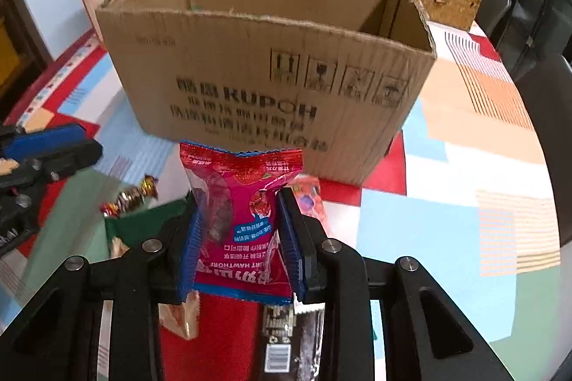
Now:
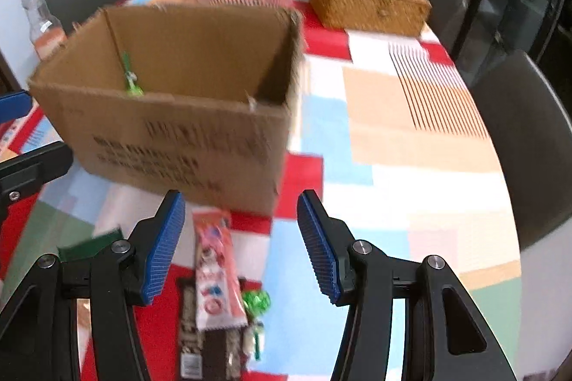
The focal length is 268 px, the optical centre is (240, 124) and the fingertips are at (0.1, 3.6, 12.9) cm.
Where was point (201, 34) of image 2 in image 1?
out of view
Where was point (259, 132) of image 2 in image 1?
[407, 75]
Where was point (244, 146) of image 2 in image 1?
[384, 92]
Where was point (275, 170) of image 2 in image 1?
[396, 127]
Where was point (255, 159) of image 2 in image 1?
[386, 110]
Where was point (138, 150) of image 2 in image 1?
[239, 96]
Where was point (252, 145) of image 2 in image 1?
[392, 92]
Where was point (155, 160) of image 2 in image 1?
[259, 110]
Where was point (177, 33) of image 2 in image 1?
out of view
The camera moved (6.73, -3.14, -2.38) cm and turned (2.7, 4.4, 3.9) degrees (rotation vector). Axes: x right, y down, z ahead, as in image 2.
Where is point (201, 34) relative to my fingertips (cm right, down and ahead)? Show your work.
Same point in image 1: out of view, so can't triangulate
Depth ~ 27.8 cm
Right of the camera ~ -4.3 cm
Down from the camera ~ -9.7 cm
Offset = (right, down, depth) - fingertips = (-4.3, -9.7, 27.8) - (0.1, 3.6, 12.9) = (-4.4, -13.3, 14.9) cm
Would the fingertips close on that exact spot? no
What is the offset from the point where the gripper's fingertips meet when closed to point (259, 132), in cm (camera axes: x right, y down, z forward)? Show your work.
Same point in image 1: (407, 75)
Lens distortion: too large to triangulate
Depth ~ 15.3 cm
Right of the camera = (x - centre x) * depth / focal length = (259 - 240) * 15.3 / 268 = 1.1 cm
Down from the camera = (y - centre y) * depth / focal length = (132 - 124) * 15.3 / 268 = 0.5 cm
Offset = (right, down, depth) - fingertips = (1.1, 0.5, 15.3) - (0.1, 3.6, 12.9) = (1.0, -3.1, 2.4) cm
Would the fingertips close on that exact spot? no
